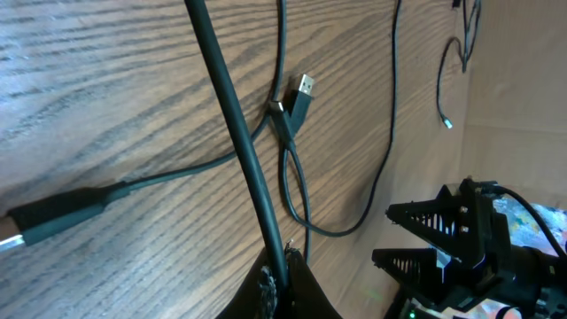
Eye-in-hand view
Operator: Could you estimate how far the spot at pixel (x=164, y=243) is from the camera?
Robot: Approx. 5.9 in.
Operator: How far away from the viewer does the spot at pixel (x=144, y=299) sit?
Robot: Approx. 5.8 in.
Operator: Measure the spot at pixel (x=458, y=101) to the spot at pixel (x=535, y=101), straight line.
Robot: Approx. 7.9 in.
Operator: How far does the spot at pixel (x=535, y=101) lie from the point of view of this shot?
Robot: Approx. 27.7 in.
